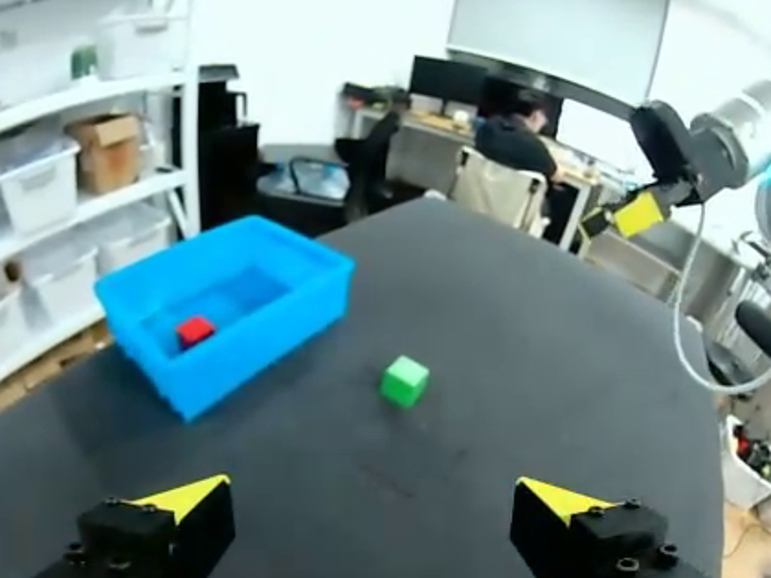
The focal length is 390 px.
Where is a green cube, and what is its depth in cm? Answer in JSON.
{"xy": [402, 386], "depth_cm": 34.3}
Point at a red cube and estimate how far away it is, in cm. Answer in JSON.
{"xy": [195, 331], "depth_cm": 34.2}
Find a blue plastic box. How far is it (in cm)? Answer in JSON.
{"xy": [268, 285], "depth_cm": 46.7}
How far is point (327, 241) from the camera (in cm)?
59.5
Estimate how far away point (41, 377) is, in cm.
103.8
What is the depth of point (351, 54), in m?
2.09
